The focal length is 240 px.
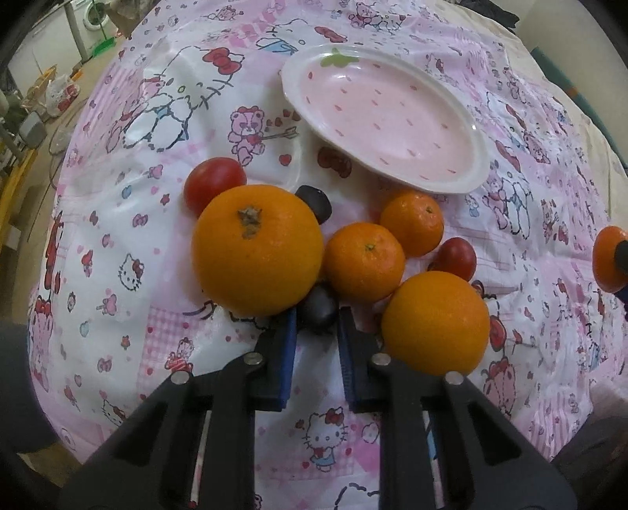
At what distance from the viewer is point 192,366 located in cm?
9.5

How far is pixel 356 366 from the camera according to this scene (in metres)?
0.077

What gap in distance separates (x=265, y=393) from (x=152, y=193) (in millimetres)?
123

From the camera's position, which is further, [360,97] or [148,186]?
[360,97]

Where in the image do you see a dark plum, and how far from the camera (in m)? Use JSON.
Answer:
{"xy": [319, 308], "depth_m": 0.114}

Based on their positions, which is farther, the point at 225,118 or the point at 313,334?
the point at 225,118

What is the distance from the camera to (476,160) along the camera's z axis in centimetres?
17.5

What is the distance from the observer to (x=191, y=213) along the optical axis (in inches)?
4.90

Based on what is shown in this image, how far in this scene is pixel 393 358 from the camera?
0.077 metres

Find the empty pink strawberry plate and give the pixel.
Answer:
(432, 179)

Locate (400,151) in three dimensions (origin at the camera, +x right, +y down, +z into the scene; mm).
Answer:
(71, -83, 180)

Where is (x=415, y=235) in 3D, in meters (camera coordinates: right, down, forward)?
(0.058, -0.009, 0.132)

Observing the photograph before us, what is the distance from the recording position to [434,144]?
19.5 cm

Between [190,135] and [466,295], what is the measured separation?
194 millimetres

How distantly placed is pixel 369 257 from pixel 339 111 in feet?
0.450

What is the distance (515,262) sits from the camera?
167mm

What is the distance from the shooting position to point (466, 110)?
193 millimetres

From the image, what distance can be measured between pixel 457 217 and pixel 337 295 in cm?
11.8
